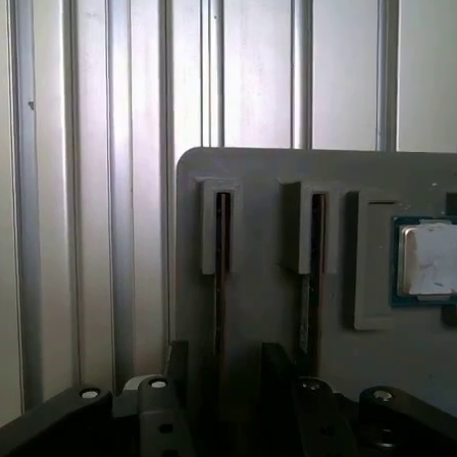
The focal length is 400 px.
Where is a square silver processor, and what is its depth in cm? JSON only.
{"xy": [434, 246], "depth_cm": 16.3}
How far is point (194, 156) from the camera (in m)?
0.165
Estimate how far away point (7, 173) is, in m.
0.169
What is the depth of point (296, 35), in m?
0.174
